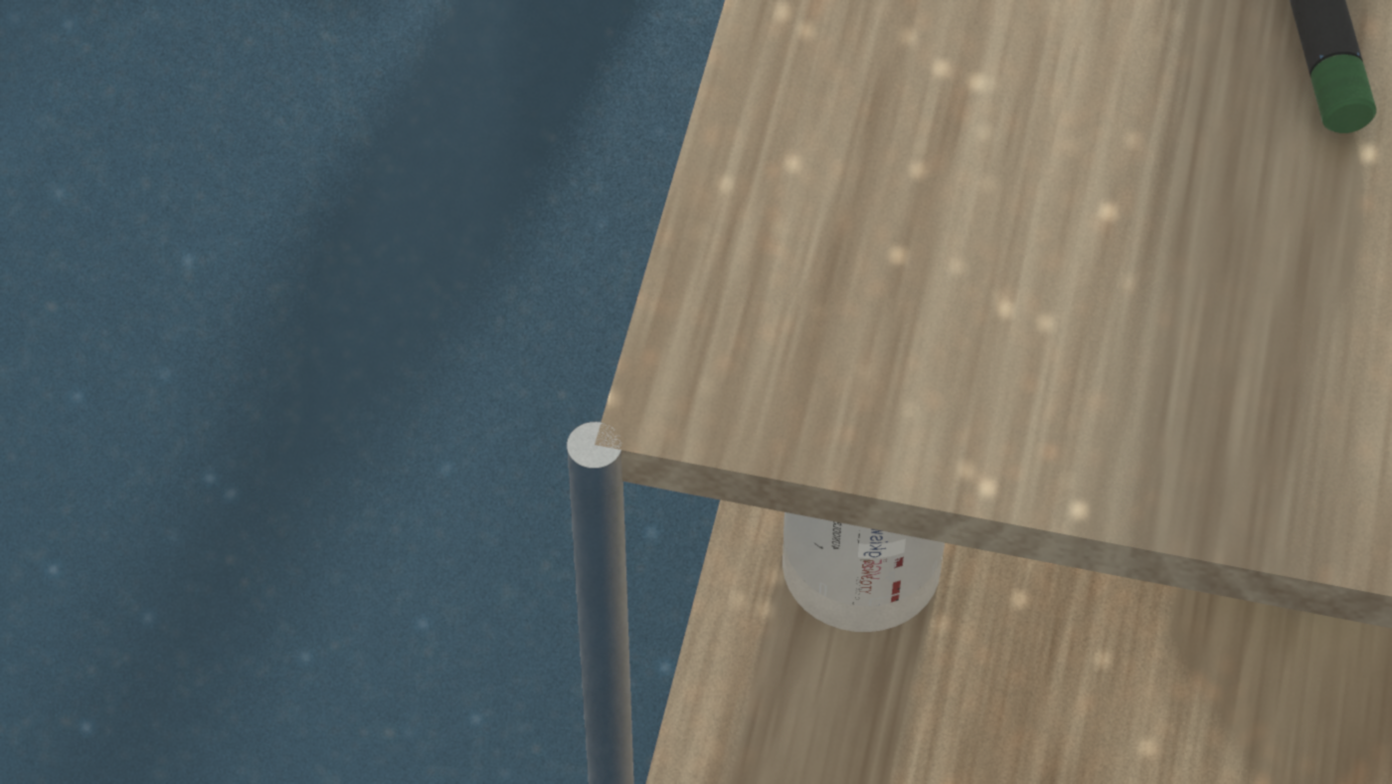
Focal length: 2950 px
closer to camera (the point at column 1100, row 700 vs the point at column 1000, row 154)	point at column 1000, row 154
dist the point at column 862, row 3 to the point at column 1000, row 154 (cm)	5
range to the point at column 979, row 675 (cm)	85
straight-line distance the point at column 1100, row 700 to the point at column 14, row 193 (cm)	60
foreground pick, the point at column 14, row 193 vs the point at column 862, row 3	point at column 862, row 3
